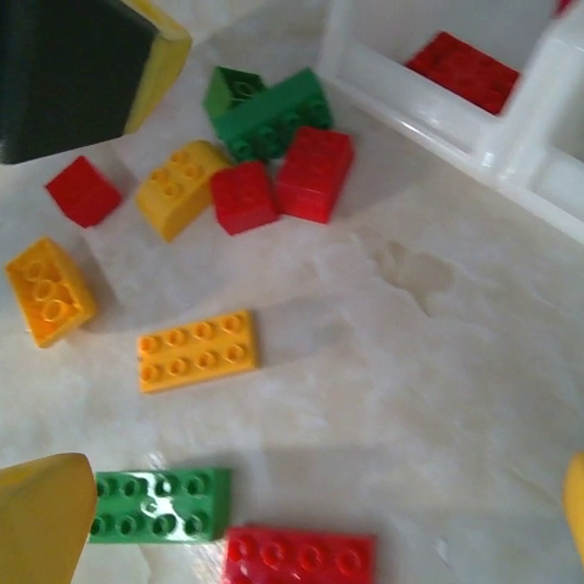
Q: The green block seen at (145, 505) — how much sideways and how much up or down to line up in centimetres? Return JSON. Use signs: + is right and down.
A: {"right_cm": -8.4, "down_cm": 10.9}
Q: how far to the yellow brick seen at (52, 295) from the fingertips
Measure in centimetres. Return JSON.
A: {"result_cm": 23.9}
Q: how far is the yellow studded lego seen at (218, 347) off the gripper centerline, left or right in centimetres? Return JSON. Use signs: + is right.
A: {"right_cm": -5.7}
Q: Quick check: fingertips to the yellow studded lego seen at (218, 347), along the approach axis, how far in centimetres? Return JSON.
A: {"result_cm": 14.4}
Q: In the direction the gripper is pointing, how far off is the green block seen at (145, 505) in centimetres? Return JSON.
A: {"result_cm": 8.6}
